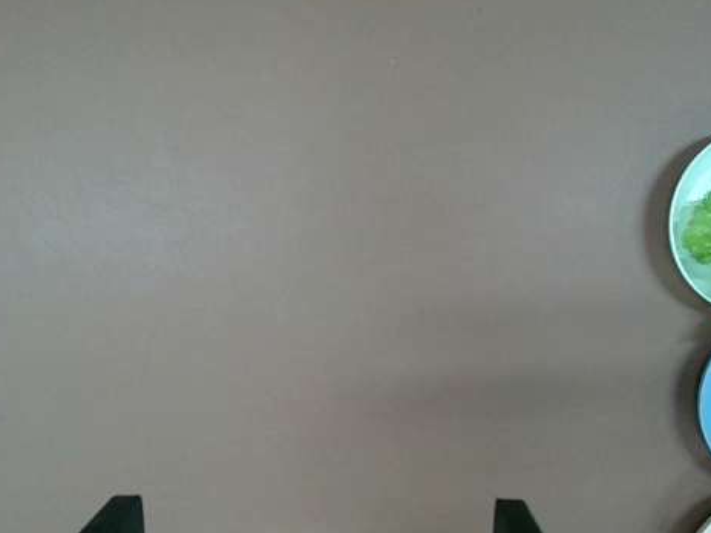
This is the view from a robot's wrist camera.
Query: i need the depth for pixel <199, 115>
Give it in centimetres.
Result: About 62.3 cm
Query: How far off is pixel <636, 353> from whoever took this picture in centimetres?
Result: About 65.0 cm
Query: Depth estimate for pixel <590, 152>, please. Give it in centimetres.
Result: About 64.4 cm
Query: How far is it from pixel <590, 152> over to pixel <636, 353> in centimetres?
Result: About 22.6 cm
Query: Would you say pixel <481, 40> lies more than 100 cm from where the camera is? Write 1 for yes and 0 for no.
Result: 0
